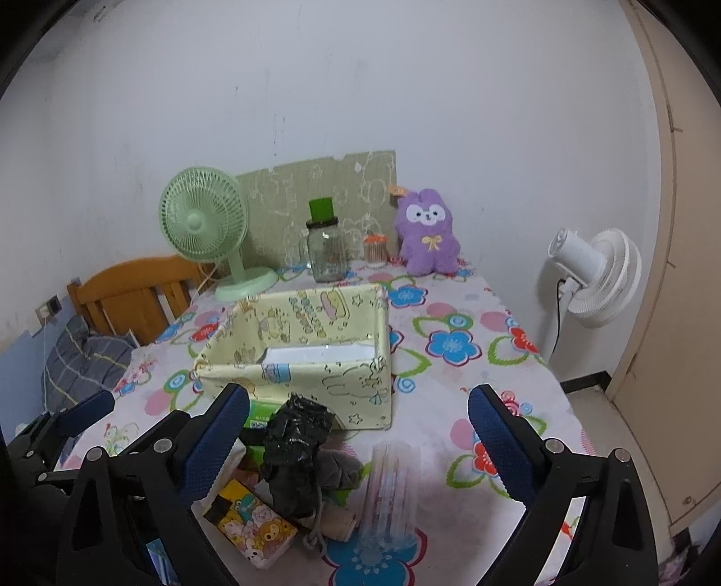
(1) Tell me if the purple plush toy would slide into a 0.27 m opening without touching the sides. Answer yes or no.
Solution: yes
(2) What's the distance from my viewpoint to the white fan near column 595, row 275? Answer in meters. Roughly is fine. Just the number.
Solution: 0.51
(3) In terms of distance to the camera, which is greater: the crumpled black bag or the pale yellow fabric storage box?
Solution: pale yellow fabric storage box
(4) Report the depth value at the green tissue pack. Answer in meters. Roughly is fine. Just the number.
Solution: 0.23
